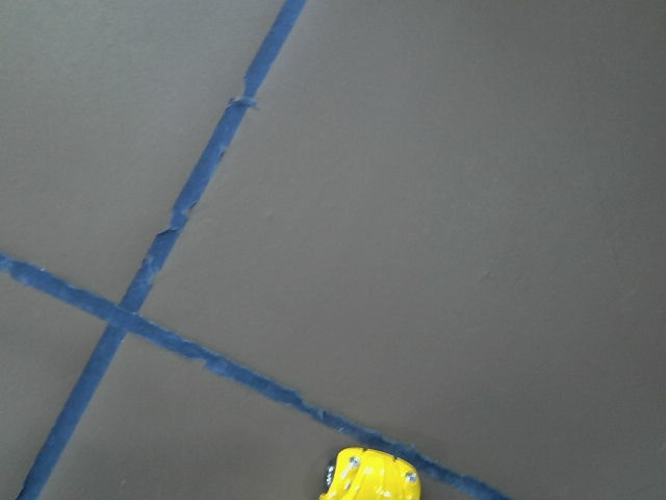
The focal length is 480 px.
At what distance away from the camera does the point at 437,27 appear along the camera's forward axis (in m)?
0.28

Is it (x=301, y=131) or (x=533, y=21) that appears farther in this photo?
(x=533, y=21)

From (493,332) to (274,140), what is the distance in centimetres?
16.2

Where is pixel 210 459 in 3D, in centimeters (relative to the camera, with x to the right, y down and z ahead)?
(-6.3, 10.6, 24.8)

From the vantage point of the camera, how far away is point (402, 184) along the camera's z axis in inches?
10.62

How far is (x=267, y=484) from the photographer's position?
252 mm

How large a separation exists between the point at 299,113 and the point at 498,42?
127 millimetres

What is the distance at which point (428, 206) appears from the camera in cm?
27.2

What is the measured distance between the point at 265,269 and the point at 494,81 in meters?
0.17

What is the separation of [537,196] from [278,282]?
0.16m

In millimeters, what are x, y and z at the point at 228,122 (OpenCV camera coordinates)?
(-56, -69, 256)

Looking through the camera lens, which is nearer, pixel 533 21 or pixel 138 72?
pixel 138 72

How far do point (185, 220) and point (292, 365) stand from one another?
9.4cm

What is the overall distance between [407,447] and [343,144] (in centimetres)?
16.9

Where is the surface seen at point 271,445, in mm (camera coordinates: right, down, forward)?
(-33, 100, 253)

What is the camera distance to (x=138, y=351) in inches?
9.62

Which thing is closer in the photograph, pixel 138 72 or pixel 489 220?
pixel 138 72

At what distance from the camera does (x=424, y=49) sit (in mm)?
276

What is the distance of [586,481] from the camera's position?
27.8cm

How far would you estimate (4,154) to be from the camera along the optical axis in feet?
0.78

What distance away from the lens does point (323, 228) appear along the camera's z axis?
26.2 cm
